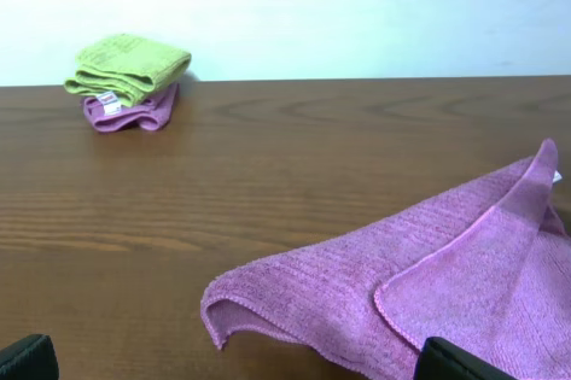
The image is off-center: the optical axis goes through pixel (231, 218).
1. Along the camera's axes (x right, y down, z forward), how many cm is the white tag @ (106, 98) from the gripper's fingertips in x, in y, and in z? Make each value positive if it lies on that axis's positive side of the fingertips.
(-14.7, -17.4, 36.3)
